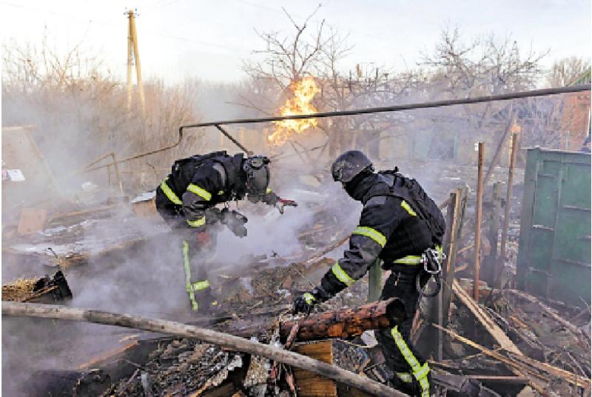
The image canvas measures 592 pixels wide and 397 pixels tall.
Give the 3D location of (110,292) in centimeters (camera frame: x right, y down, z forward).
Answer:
(-214, 108, 481)

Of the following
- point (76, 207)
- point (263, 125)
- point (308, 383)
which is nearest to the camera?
point (308, 383)

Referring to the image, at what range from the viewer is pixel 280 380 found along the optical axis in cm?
228

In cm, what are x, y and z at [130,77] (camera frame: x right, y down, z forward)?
(-701, -513, 1764)

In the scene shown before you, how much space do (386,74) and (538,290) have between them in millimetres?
9847

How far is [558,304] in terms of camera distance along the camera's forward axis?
530 centimetres

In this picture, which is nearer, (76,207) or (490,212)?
(490,212)

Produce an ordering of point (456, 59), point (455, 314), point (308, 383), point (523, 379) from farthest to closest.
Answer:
1. point (456, 59)
2. point (455, 314)
3. point (523, 379)
4. point (308, 383)

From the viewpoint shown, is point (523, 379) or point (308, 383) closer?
point (308, 383)

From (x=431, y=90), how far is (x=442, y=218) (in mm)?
17520

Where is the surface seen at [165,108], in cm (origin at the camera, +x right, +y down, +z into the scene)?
(-486, -335, 1551)

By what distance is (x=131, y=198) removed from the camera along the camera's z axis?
1279 centimetres

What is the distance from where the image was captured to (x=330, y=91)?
13.8 meters

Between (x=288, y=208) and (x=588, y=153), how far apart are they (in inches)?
208

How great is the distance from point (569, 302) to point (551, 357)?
139cm

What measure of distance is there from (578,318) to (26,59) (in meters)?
19.0

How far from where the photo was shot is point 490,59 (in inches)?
798

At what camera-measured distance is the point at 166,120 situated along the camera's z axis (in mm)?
15148

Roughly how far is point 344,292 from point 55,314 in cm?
392

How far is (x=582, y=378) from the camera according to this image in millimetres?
3725

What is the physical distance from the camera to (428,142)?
2238 centimetres

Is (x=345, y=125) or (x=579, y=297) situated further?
(x=345, y=125)

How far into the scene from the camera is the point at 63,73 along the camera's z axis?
15727 millimetres
